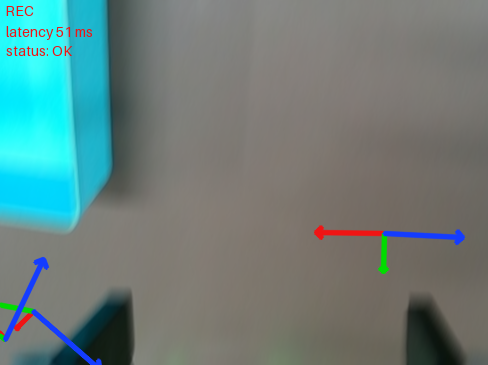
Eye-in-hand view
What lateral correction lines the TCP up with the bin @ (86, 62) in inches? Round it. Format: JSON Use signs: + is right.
{"right_in": -8}
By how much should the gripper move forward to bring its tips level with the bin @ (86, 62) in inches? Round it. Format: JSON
{"estimate_in": 12}
